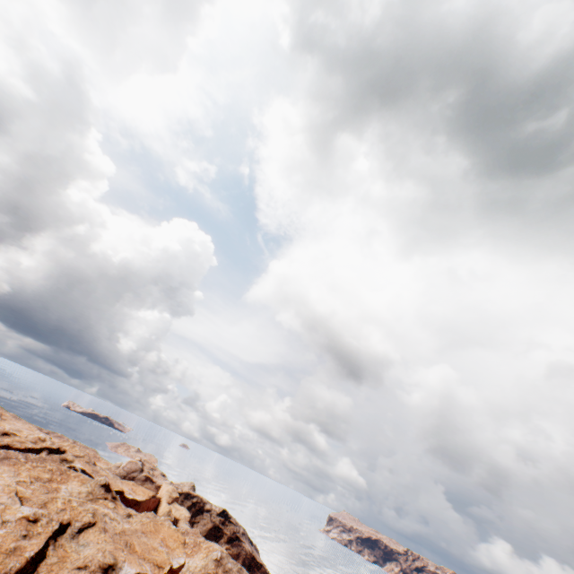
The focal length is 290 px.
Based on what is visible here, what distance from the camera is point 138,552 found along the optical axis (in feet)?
130

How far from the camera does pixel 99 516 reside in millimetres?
39875

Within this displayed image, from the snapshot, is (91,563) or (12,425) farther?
(12,425)

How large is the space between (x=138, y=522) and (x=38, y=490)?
16.1 meters

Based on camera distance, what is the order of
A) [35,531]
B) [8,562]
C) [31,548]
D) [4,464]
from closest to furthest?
[8,562]
[31,548]
[35,531]
[4,464]

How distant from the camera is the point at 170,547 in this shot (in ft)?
144

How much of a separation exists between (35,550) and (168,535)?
21.6m

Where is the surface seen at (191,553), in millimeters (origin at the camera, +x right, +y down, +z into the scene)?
(-19407, 54212, 58312)

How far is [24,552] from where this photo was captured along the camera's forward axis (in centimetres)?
2908

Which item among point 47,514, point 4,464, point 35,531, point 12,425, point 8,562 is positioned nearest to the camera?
point 8,562

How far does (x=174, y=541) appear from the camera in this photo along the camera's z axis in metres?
45.6

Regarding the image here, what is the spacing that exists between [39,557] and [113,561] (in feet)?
23.9

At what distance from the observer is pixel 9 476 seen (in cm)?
4334

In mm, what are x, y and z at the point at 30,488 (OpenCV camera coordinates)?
(-38977, 30650, 43688)

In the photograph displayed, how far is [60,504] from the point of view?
37.8 m

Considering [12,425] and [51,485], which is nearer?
[51,485]

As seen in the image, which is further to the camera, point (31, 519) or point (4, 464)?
point (4, 464)

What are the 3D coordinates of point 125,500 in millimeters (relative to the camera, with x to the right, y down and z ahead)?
(-36029, 47407, 63875)

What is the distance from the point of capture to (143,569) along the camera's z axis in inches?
1339

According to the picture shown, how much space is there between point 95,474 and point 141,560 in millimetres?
32482

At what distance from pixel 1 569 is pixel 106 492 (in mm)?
30299

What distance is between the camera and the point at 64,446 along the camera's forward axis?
6906 cm

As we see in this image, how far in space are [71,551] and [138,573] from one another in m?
8.74
